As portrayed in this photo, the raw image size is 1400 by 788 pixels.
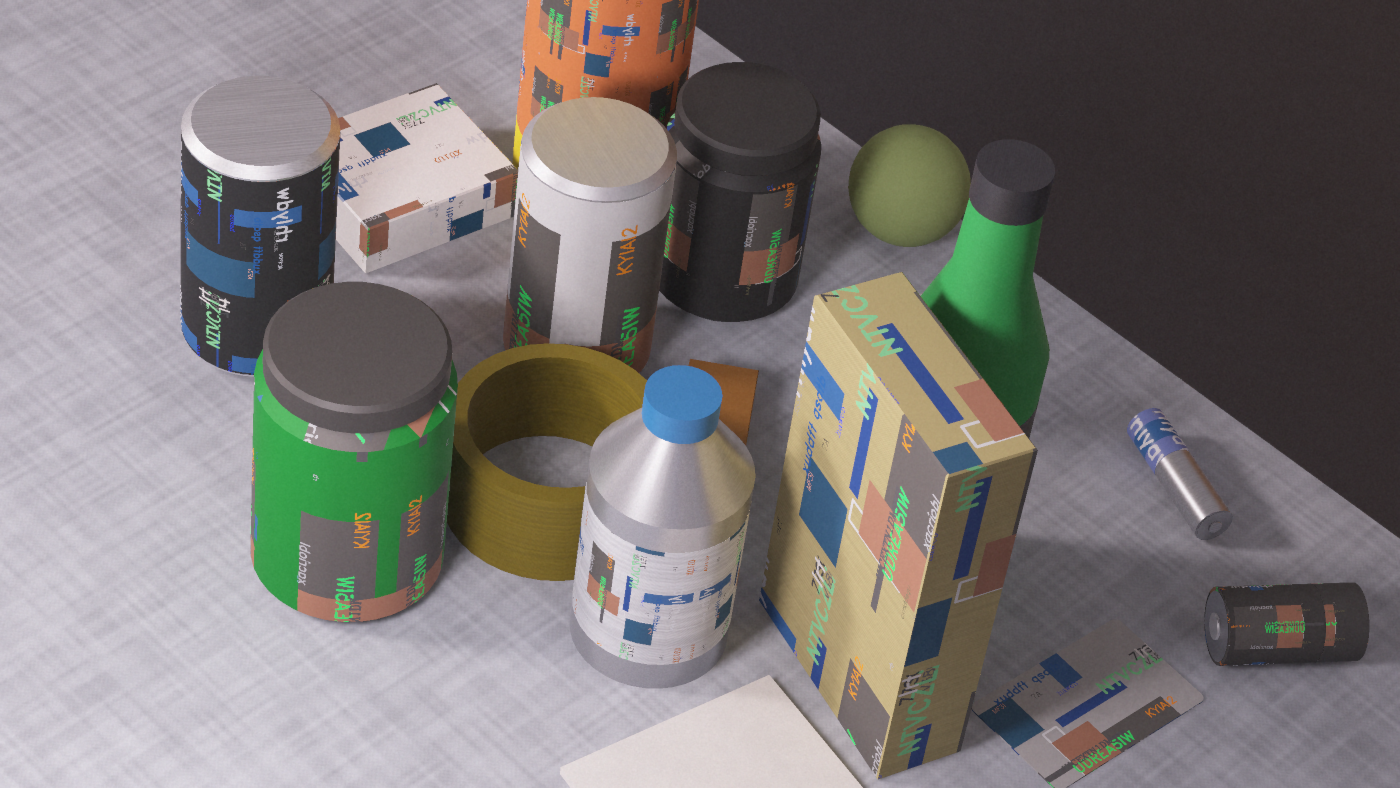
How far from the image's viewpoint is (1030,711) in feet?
4.540

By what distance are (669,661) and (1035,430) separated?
0.765ft

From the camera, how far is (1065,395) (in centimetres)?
152.0

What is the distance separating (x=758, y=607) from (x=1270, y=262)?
1230 millimetres

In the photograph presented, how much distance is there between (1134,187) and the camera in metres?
2.599

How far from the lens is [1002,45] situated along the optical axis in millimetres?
2706

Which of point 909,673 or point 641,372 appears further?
point 641,372

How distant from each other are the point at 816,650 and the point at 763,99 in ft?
0.848

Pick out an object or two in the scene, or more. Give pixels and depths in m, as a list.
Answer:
- ball [909, 185]: 1.538 m
- battery [1286, 623]: 1.395 m

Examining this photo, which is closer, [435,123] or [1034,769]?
[1034,769]

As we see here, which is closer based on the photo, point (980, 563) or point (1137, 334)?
point (980, 563)

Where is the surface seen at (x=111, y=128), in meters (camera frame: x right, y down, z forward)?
(-0.275, -0.124, 1.577)

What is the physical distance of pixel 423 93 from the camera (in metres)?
1.577

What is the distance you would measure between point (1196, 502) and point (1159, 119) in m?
1.240

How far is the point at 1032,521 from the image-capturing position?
4.796ft

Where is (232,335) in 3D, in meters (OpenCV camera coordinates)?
(-0.201, -0.025, 1.450)

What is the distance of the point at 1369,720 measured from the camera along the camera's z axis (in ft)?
4.598

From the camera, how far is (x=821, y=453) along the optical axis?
1.319 metres
